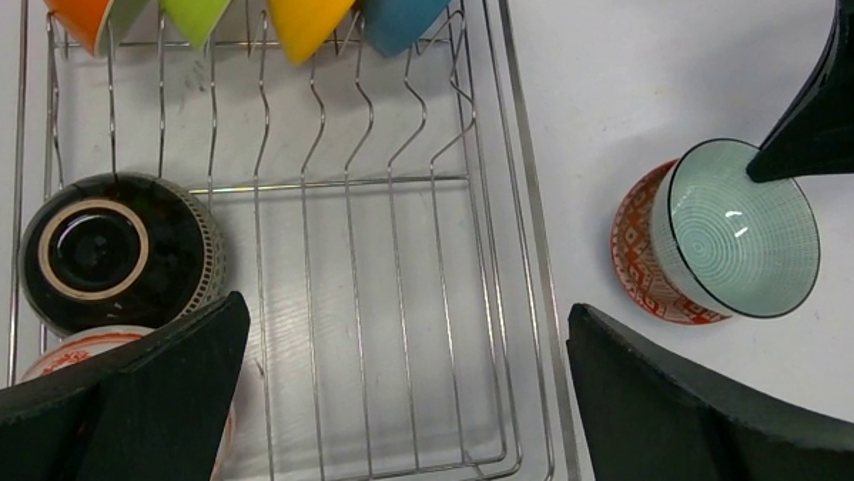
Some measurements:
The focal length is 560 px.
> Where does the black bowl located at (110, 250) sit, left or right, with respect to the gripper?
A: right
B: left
B
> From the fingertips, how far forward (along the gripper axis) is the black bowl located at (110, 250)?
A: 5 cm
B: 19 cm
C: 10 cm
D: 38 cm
C
